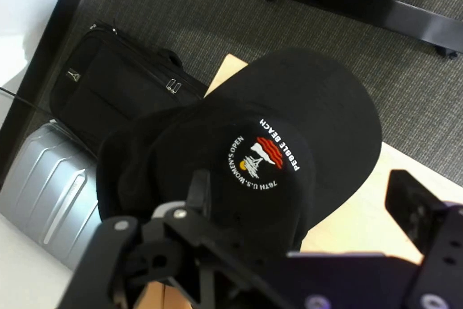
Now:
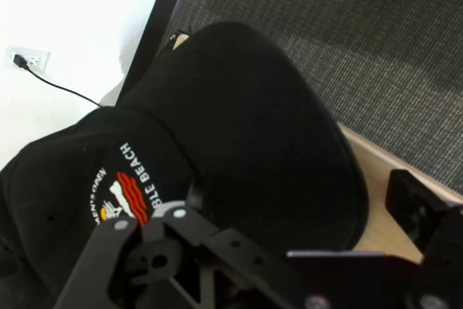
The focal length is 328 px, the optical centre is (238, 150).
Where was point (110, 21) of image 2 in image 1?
[15, 3]
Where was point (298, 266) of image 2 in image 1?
on the gripper
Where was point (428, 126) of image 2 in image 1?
hidden
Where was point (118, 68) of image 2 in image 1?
[21, 54]
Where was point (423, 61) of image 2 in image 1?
hidden
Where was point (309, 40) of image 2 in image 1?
[224, 39]
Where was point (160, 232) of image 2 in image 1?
on the gripper
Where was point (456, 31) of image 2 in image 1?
[335, 41]
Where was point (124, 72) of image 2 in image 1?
[28, 58]
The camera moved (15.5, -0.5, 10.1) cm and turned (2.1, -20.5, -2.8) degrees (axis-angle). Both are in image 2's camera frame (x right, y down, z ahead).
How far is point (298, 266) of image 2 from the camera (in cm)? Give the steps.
Match in image 1: it moves with the camera, so can't triangulate
Estimated depth ≈ 9.0 cm
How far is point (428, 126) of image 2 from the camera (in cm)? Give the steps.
Match in image 1: hidden, so can't triangulate
Estimated depth ≈ 82.7 cm
